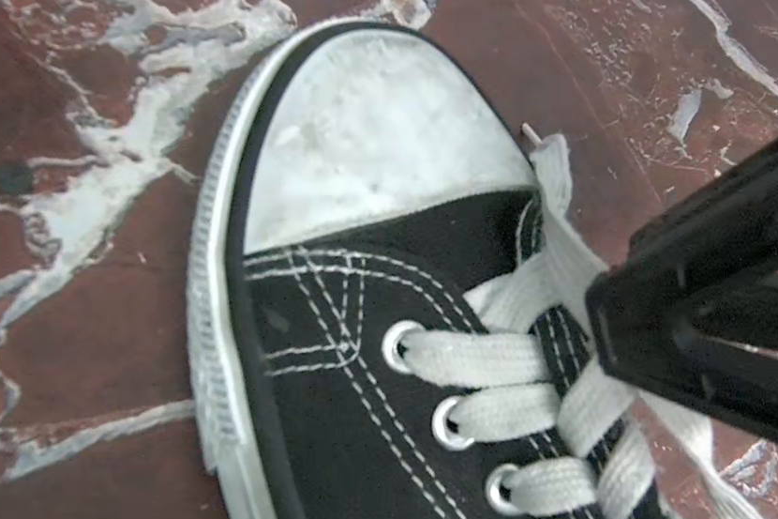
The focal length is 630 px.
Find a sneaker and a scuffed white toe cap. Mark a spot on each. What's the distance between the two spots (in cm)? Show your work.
Sneaker: at (367, 399), depth ~ 12.0 cm
Scuffed white toe cap: at (386, 137), depth ~ 13.2 cm
Offset across the image ~ 5.0 cm
Depth offset = 13.2 - 12.0 = 1.2 cm
Total distance = sqrt(offset across the image**2 + depth offset**2) = sqrt(5.0**2 + 1.2**2) = 5.1 cm
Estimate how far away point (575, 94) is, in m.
0.224
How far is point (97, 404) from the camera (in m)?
0.129
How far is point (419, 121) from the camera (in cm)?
13.6
